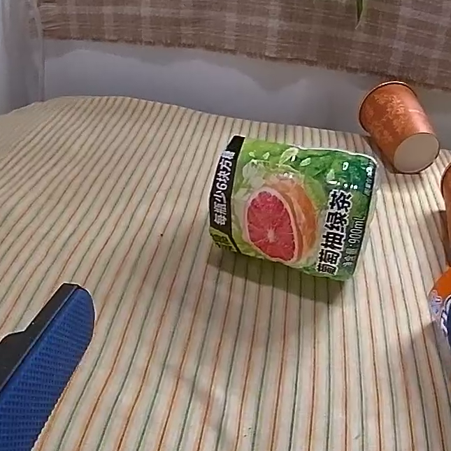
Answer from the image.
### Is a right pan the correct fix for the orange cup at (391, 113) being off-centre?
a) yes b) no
a) yes

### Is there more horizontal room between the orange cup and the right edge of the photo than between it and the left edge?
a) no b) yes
a) no

